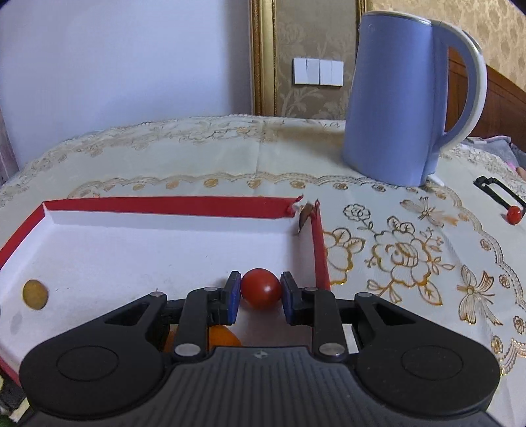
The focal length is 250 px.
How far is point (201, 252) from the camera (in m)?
0.201
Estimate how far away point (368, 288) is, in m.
0.170
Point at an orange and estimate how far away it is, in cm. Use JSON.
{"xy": [221, 338], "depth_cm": 10.1}
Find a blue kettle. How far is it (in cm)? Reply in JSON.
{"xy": [406, 98], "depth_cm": 22.7}
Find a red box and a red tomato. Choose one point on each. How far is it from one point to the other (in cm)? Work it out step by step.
Red box: at (164, 206), depth ~ 21.3 cm
Red tomato: at (261, 288), depth ~ 12.5 cm
Difference across the image ~ 10.0 cm
Depth difference = 21.3 - 12.5 = 8.8 cm
Distance = sqrt(difference across the image**2 + depth difference**2) = sqrt(10.0**2 + 8.8**2) = 13.3 cm
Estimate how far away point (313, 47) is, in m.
0.636
